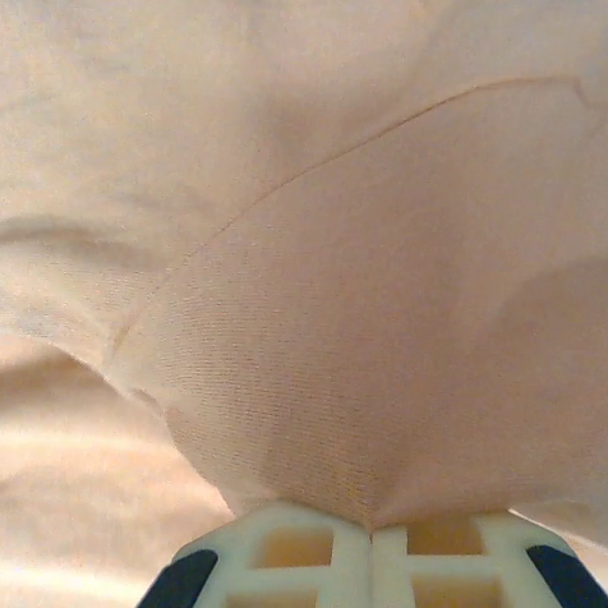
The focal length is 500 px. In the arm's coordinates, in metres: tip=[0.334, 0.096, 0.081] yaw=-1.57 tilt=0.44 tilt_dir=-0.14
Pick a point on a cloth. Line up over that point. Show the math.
Cloth: pixel (404, 257)
Going straight down, the gripper lands at: (353, 412)
Error right in the picture ≈ 0.012 m
Error up in the picture ≈ 0.046 m
Picture right, in the arm's axes = (cos(yaw), sin(yaw)) = (cos(-1.57), sin(-1.57)) = (0.001, -1.000)
Picture up, in the arm's axes = (-sin(yaw), cos(yaw)) = (1.000, 0.001)
Move = error right × picture right + error up × picture up = 0.012 × (0.001, -1.000) + 0.046 × (1.000, 0.001) = (0.046, -0.012) m
Goal = tip + move = (0.334, 0.096) + (0.046, -0.012) = (0.380, 0.084) m
Length of the move = √(0.046² + (-0.012)²) = 0.048 m
Already lined up (within 0.02 m)? 0.048 ≥ 0.02, so no
